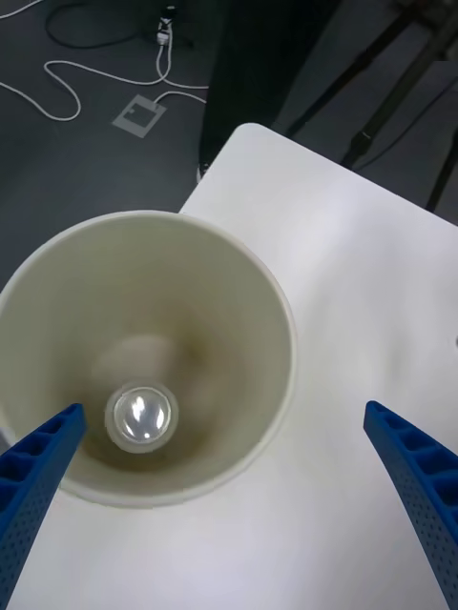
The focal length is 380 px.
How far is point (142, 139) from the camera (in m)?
1.58
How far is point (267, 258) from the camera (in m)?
0.60
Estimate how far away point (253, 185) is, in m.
0.65
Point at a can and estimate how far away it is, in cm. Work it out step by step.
Position in the image: (146, 417)
Opposite edges: (104, 418), (177, 418)
Size in the image = 177 - 104 = 73 px
True size ~ 7.7 cm
Depth = focal length * true size / size in the image = 380 * 7.7 / 73 = 40.1 cm
